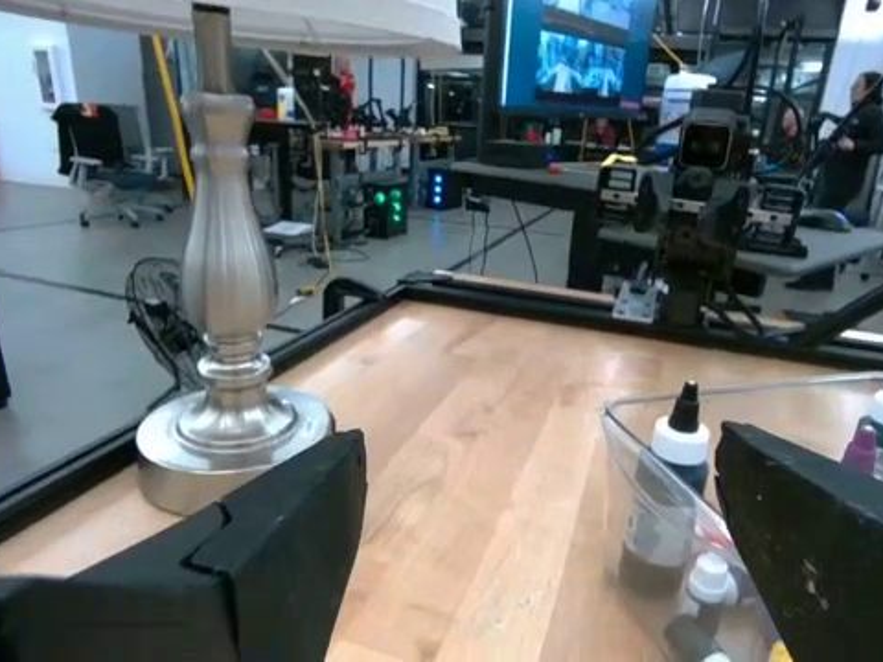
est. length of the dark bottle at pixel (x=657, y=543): 5 in
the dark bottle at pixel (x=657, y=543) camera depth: 11 in
